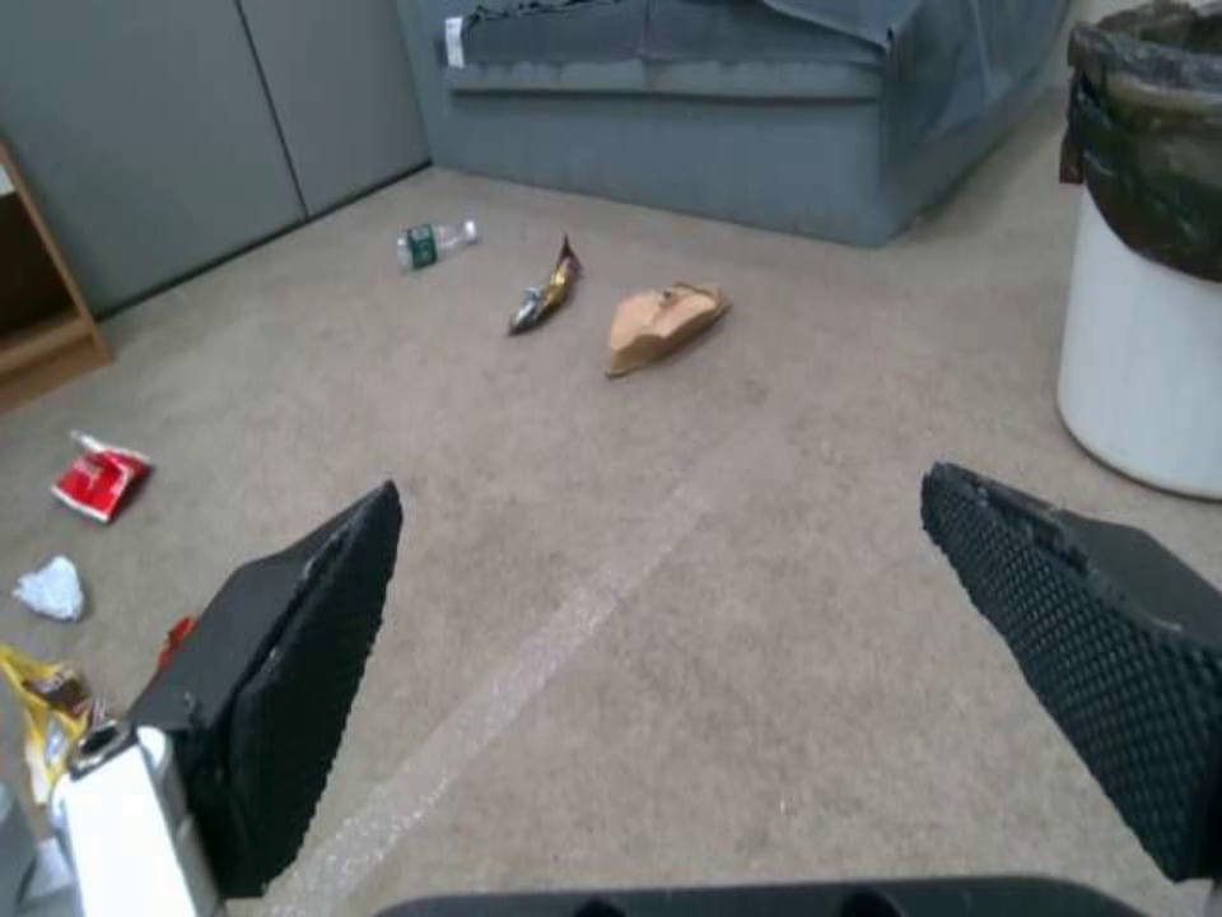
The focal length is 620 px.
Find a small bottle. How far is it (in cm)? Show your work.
Location: (421, 246)
Endpoints: (397, 254), (476, 227)
Apparent size = sqrt((476 - 397)^2 + (254 - 227)^2) = 83 px
Actual size ≈ 16.1 cm
Depth = focal length * actual size / apparent size = 620 * 16.1 / 83 = 120.3 cm
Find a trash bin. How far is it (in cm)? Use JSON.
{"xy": [1139, 392], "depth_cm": 51.3}
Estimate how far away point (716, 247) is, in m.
1.06
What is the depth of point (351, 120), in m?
1.64
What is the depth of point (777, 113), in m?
0.96
